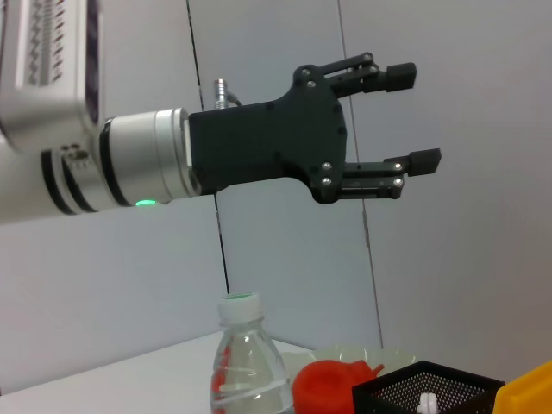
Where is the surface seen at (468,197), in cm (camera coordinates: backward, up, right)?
(-54.8, 1.2, 19.5)

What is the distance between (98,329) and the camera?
34.75 inches

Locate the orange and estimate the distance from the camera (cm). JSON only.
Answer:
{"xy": [333, 387], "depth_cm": 51.8}

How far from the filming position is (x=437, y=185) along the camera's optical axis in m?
0.577

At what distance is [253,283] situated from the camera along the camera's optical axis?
0.935 metres

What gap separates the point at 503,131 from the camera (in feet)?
1.661

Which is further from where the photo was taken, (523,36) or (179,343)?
(179,343)

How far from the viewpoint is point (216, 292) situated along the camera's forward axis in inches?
39.32

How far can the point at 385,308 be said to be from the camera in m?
0.674

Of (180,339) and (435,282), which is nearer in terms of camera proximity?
(435,282)

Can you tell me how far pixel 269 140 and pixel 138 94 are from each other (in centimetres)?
70.0

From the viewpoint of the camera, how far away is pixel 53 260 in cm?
84.6

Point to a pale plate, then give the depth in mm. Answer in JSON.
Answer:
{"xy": [379, 357], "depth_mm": 591}

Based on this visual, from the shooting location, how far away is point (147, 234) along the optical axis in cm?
92.8

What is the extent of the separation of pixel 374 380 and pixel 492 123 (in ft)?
0.937

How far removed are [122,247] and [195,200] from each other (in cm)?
15.7

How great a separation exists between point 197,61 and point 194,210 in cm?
27.9

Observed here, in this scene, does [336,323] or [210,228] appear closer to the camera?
[336,323]

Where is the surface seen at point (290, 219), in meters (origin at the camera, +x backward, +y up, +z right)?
(-0.815, -0.018, 0.013)
